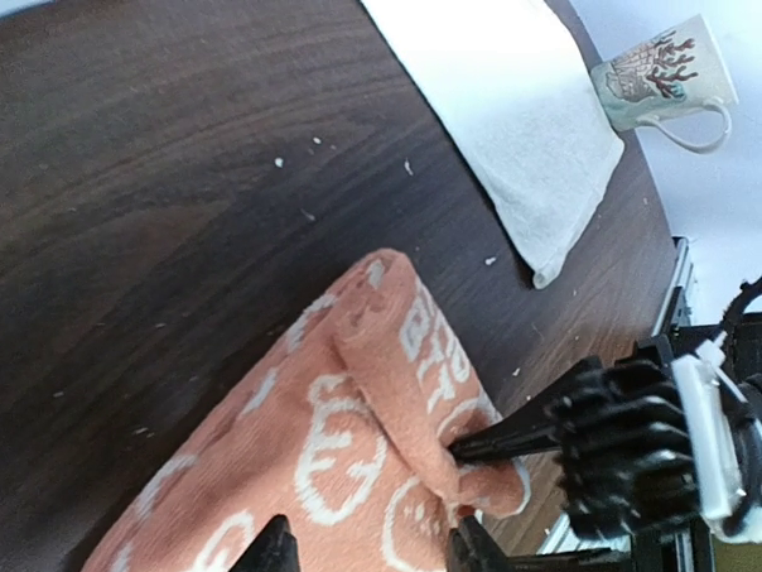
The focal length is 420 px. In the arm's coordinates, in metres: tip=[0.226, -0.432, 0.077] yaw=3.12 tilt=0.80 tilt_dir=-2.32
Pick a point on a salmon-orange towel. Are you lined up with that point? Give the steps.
Salmon-orange towel: pixel (334, 432)
Spot straight below the gripper: (293, 491)
Gap right in the image ≈ 0.015 m
Gap up in the image ≈ 0.020 m
Image right, in the arm's axes = (cos(yaw), sin(yaw)) = (cos(3.12), sin(3.12)) = (-1.000, 0.022)
Image up, in the arm's axes = (-sin(yaw), cos(yaw)) = (-0.022, -1.000)
Move = gap right × image right + gap up × image up = 0.015 × (-1.000, 0.022) + 0.020 × (-0.022, -1.000) = (-0.015, -0.020) m
New position = tip + move = (0.226, -0.432) + (-0.015, -0.020) = (0.211, -0.452) m
Length of the move = √((-0.015)² + (-0.020)²) = 0.025 m
Lined up (within 0.02 m)? 0.025 ≥ 0.02, so no
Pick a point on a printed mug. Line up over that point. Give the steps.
Printed mug: pixel (670, 76)
Spot straight below the gripper: (293, 491)
Gap right in the image ≈ 0.303 m
Gap up in the image ≈ 0.292 m
Image right, in the arm's axes = (cos(yaw), sin(yaw)) = (cos(3.12), sin(3.12)) = (-1.000, 0.022)
Image up, in the arm's axes = (-sin(yaw), cos(yaw)) = (-0.022, -1.000)
Move = gap right × image right + gap up × image up = 0.303 × (-1.000, 0.022) + 0.292 × (-0.022, -1.000) = (-0.309, -0.285) m
New position = tip + move = (0.226, -0.432) + (-0.309, -0.285) = (-0.083, -0.717) m
Length of the move = √((-0.309)² + (-0.285)²) = 0.420 m
Lined up before moving (within 0.02 m)? 0.420 ≥ 0.02, so no
